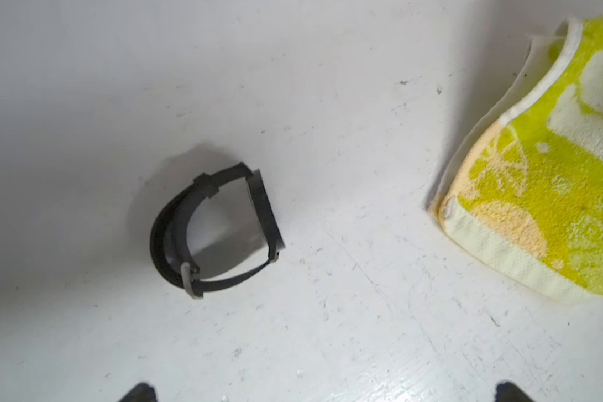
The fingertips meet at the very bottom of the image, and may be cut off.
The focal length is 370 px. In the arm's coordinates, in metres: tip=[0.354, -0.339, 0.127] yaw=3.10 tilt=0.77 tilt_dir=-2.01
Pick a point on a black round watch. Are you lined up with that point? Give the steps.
Black round watch: at (216, 230)
Where the gripper would land if it went straight down: (248, 340)
Error right in the image ≈ -0.019 m
Error up in the image ≈ 0.053 m
Image right, in the arm's axes = (cos(yaw), sin(yaw)) = (cos(3.10), sin(3.10)) = (-0.999, 0.042)
Image up, in the arm's axes = (-sin(yaw), cos(yaw)) = (-0.042, -0.999)
Move = error right * image right + error up * image up = -0.019 * (-0.999, 0.042) + 0.053 * (-0.042, -0.999) = (0.017, -0.054) m
Goal = tip + move = (0.354, -0.339) + (0.017, -0.054) = (0.371, -0.393) m
Distance to move = sqrt(0.017^2 + (-0.054)^2) = 0.057 m
Lined up (within 0.02 m)? 0.057 >= 0.02, so no
